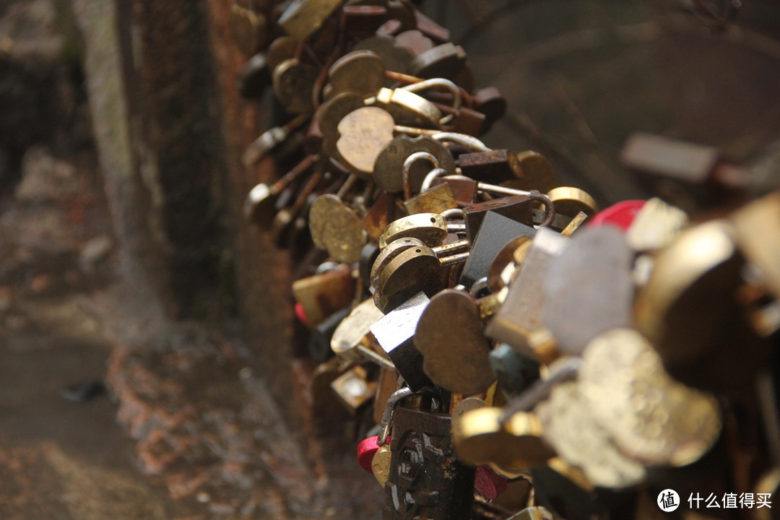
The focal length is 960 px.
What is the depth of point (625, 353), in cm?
29.3
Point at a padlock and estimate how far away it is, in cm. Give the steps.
Pixel: (700, 312)
Edges: (683, 231), (719, 391)
Size in pixels = √((719 - 683)² + (391 - 231)²) = 164 px
True size ≈ 4.7 cm
Depth = focal length × true size / size in pixels = 960 × 4.7 / 164 = 27.5 cm
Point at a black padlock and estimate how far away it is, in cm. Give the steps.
Pixel: (490, 245)
Edges: (460, 282), (512, 219)
Size in pixels = √((512 - 460)² + (282 - 219)²) = 82 px
True size ≈ 3.4 cm
Depth = focal length × true size / size in pixels = 960 × 3.4 / 82 = 39.8 cm
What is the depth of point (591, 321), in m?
0.302
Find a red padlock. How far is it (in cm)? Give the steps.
Pixel: (617, 214)
Edges: (588, 224), (646, 201)
Size in pixels = √((646 - 588)² + (224 - 201)²) = 62 px
True size ≈ 2.3 cm
Depth = focal length × true size / size in pixels = 960 × 2.3 / 62 = 35.6 cm
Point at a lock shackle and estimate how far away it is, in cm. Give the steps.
Pixel: (543, 386)
Edges: (500, 420), (581, 358)
Size in pixels = √((581 - 500)² + (420 - 358)²) = 102 px
True size ≈ 3.3 cm
Depth = focal length × true size / size in pixels = 960 × 3.3 / 102 = 31.1 cm
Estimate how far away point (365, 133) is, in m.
0.529
